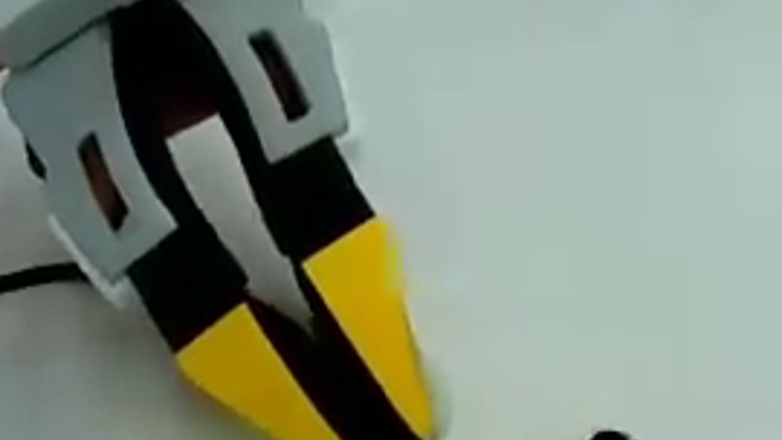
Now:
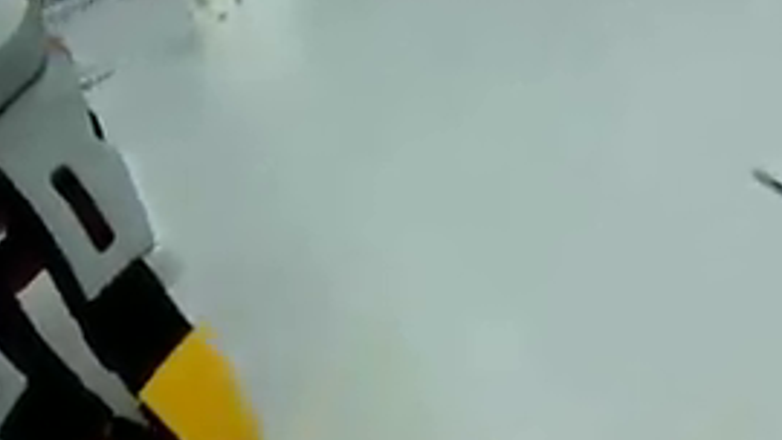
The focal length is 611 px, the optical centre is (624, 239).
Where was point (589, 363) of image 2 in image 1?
[709, 338]
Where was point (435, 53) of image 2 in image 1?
[578, 17]
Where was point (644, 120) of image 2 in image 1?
[774, 129]
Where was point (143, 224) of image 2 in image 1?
[340, 106]
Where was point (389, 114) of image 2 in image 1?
[532, 63]
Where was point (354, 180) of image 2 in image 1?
[496, 118]
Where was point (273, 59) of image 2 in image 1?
out of view
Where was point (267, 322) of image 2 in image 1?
[400, 230]
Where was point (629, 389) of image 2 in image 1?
[742, 369]
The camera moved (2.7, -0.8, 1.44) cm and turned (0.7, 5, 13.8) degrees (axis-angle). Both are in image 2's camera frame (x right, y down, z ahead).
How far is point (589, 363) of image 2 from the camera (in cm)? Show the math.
Match in image 1: (709, 338)
Lens distortion: small
Without the rotation = (709, 338) rotated by (-0.7, -5, -13.8) degrees = (678, 328)
Disparity in x = 678 - 589 = 89 px
Pixels from centre = 678 - 624 = 54 px
Depth = (focal length * move right - pixels from centre * move ahead) / disparity = (611 * 2.7 - 54 * 1.44) / 89 = (1649.7 - 77.76) / 89 = 1571.94 / 89 = 17.7 cm
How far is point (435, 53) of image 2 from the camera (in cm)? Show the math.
Match in image 1: (578, 17)
Lens distortion: too large to triangulate
Depth ≈ 40.3 cm
